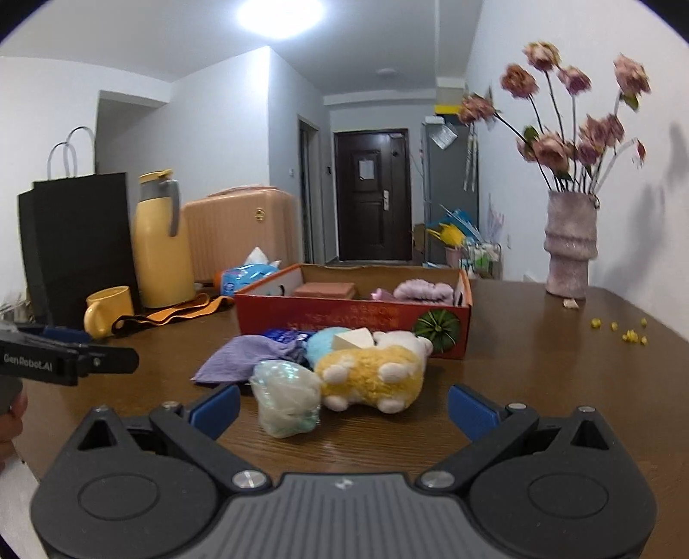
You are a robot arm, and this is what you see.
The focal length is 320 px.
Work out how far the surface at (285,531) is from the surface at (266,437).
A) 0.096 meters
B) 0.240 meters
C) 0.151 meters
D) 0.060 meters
B
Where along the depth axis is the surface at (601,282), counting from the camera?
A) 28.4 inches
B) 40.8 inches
A
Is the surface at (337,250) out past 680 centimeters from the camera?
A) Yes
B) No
B
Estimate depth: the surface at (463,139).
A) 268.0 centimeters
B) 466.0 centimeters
A
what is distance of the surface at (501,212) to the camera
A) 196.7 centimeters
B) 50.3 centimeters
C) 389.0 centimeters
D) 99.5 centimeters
A
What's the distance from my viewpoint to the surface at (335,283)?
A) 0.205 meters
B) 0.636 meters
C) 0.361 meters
B
